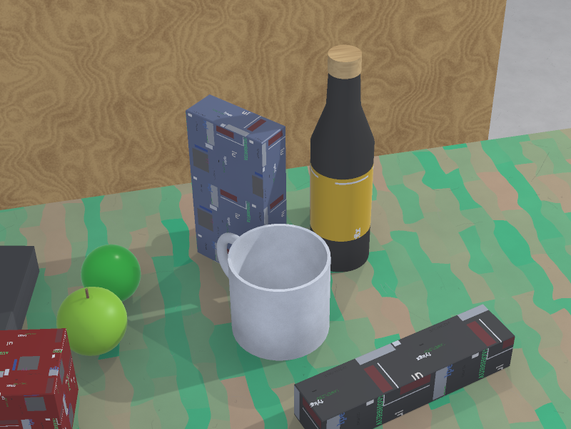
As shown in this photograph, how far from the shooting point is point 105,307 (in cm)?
92.6

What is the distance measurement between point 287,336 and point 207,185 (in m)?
0.169

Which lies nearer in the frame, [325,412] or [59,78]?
[325,412]

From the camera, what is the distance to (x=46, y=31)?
130.9cm

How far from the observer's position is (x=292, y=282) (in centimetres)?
100.6

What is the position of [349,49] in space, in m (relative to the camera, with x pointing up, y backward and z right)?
(0.145, -0.923, 0.056)

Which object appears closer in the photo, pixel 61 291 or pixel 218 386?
pixel 218 386

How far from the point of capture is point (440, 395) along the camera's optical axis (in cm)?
90.8

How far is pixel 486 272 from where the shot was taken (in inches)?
40.84

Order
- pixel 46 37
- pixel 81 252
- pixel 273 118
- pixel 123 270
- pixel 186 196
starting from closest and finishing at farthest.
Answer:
1. pixel 123 270
2. pixel 81 252
3. pixel 186 196
4. pixel 46 37
5. pixel 273 118

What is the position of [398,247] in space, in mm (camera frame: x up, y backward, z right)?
(-33, -1068, 116)

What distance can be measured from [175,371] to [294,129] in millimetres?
617

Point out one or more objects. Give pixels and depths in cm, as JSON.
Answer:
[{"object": "box", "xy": [234, 171], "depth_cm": 95.8}, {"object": "mug", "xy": [273, 311], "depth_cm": 90.9}]

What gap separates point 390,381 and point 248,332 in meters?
0.142

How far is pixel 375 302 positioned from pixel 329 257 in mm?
102

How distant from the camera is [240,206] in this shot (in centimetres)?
98.0

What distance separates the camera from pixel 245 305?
3.017 feet

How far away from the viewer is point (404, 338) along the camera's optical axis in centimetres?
91.2
